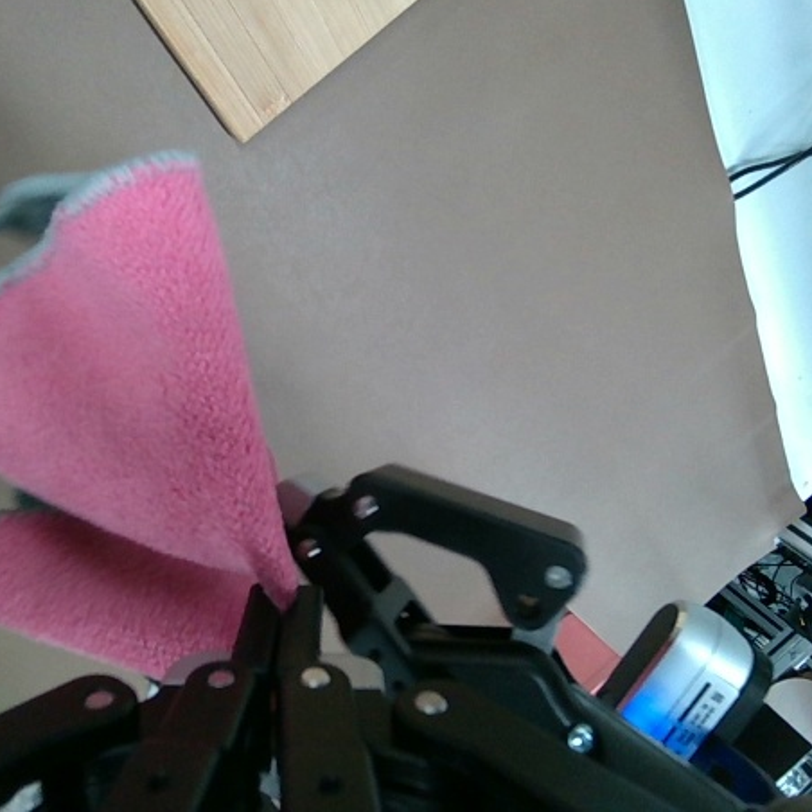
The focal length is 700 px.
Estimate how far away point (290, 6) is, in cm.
41.3
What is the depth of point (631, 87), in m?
0.561
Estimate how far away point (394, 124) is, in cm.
48.9
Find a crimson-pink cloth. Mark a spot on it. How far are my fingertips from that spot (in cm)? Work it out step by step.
Where the fingertips would meet: pixel (285, 651), depth ≈ 16.4 cm
Crimson-pink cloth: pixel (85, 370), depth ≈ 16.6 cm
Forward = object depth − fingertip depth = 16.6 − 16.4 = 0.2 cm
Right of the fingertips ≈ -4.8 cm
Down from the fingertips ≈ -6.6 cm
Distance = √(forward² + right² + down²) = √(0.2² + (-4.8)² + (-6.6)²) = 8.2 cm
